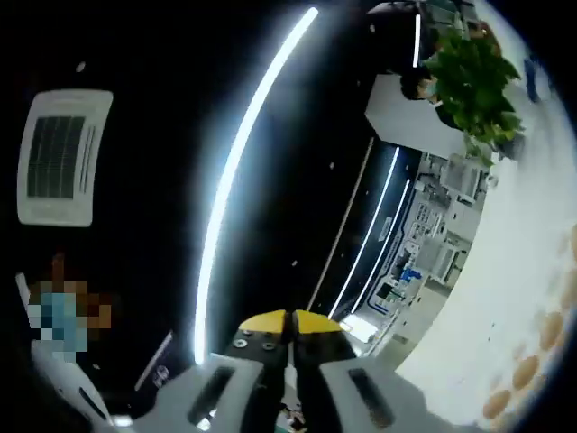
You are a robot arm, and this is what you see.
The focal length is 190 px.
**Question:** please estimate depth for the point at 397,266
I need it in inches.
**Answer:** Approximately 188.3 in.

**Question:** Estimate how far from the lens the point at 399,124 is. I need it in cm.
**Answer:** Looks like 242.7 cm.

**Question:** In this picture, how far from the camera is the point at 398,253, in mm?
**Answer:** I'd estimate 6429 mm.

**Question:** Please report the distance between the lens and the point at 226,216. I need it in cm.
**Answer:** Somewhere near 188.9 cm.

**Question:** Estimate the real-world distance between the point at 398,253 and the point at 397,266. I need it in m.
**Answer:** About 1.956 m apart.

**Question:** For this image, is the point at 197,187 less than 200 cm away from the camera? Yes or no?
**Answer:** Yes.

